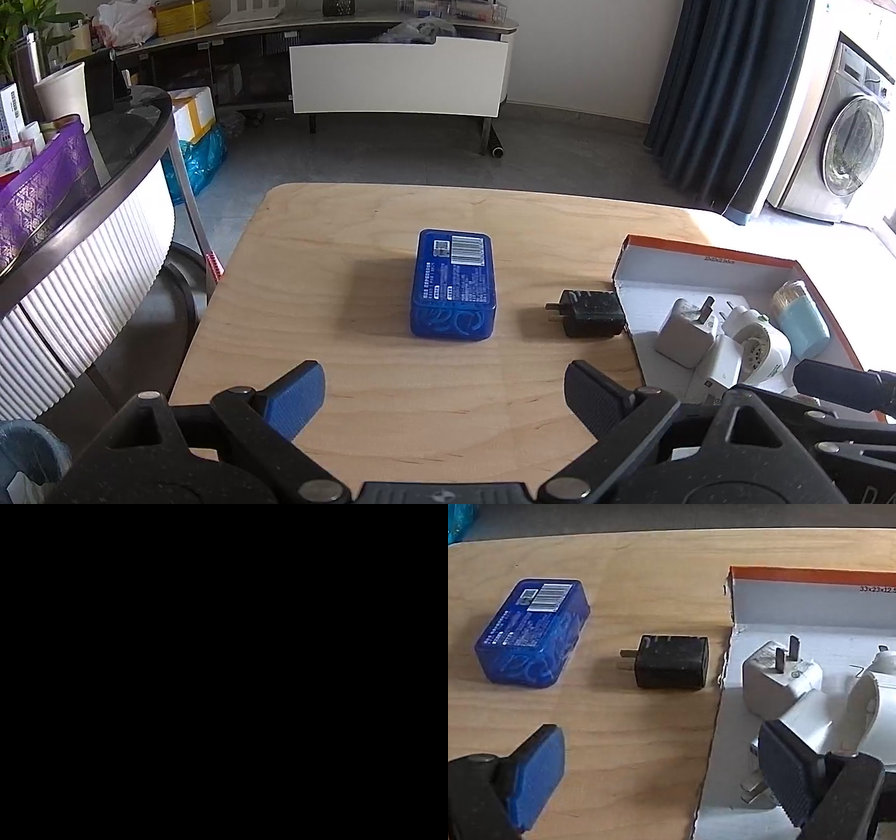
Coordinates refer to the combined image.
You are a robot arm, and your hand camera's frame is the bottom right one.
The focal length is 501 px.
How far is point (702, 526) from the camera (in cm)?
122.0
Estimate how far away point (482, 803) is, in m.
0.074
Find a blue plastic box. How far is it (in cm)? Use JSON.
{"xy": [534, 640], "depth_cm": 32.0}
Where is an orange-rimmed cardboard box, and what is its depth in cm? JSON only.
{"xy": [877, 580], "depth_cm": 30.5}
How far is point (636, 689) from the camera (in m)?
0.318
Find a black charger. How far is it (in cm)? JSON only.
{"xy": [670, 662], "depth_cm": 30.5}
